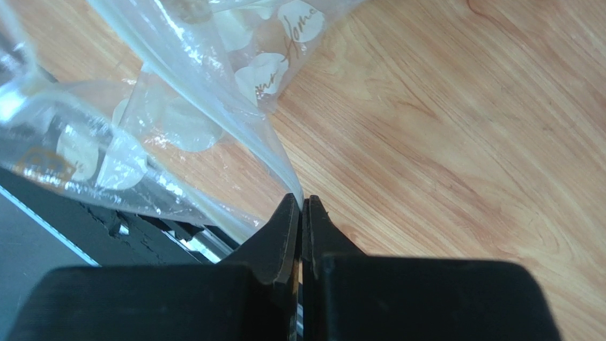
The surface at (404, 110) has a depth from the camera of 9.4 inches.
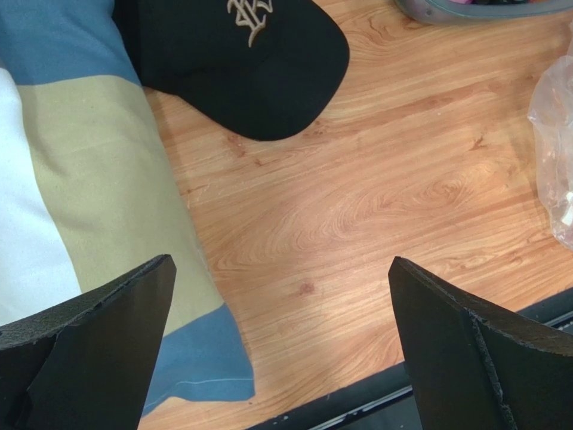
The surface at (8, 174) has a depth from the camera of 8.6 inches.
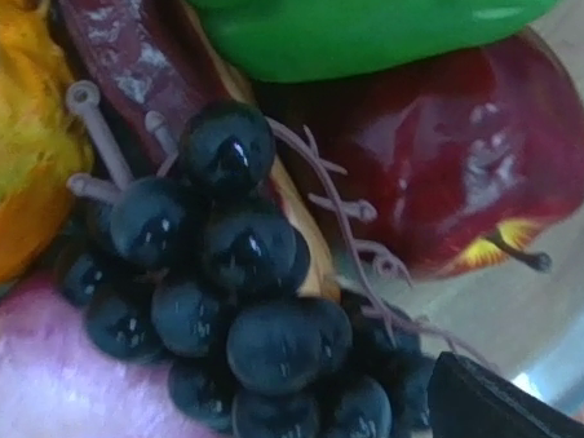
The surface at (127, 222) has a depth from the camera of 6.2 inches.
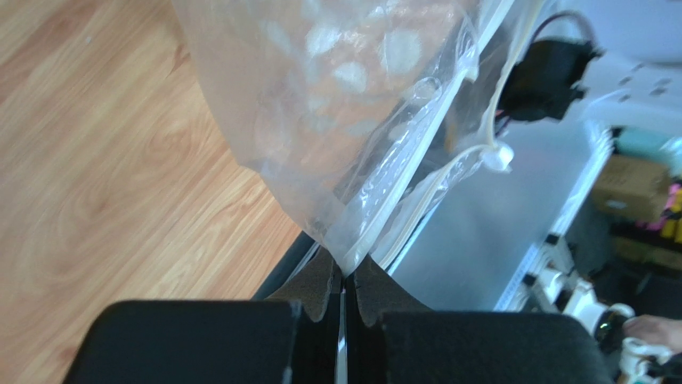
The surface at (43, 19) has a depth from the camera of 9.1 inches.
